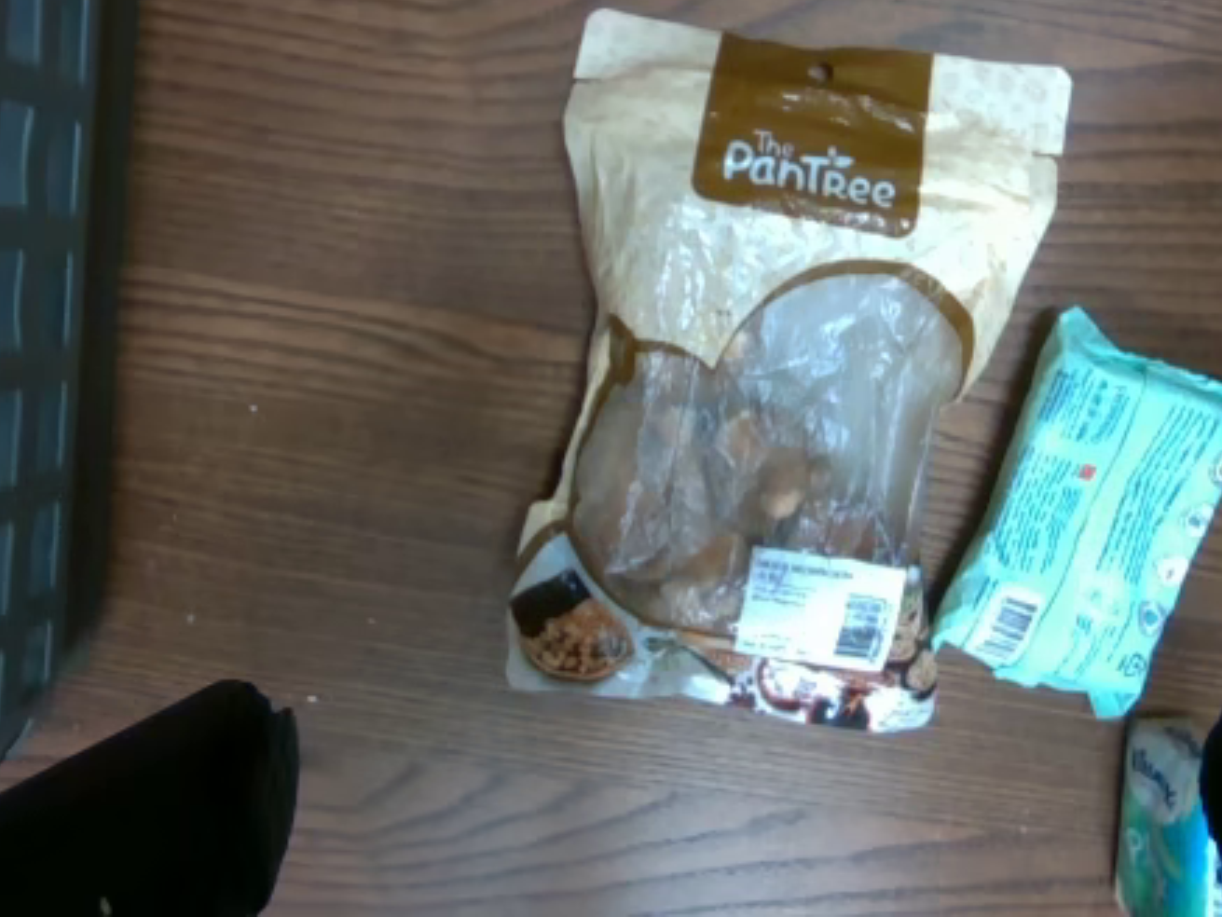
Operator: To crop this photo so the teal packet at pixel [1136, 429] stays in but the beige Pantree snack pouch is cut off, which side should I trim from, right or left?
a) right
b) left
Robot: b
Operator: If the arm adds an item to the right end of the row formed by the teal packet at pixel [1136, 429] and the beige Pantree snack pouch, which one does it go next to, the beige Pantree snack pouch or the teal packet at pixel [1136, 429]?
a) the beige Pantree snack pouch
b) the teal packet
Robot: b
Operator: If a loop walks image rows from top to bottom, which of the teal packet at pixel [1136, 429] or the beige Pantree snack pouch does it hit last?
a) the teal packet
b) the beige Pantree snack pouch
Robot: a
Operator: With image rows numbered from the top starting at zero, is the row number of the beige Pantree snack pouch larger than that of the teal packet at pixel [1136, 429]?
a) yes
b) no
Robot: b
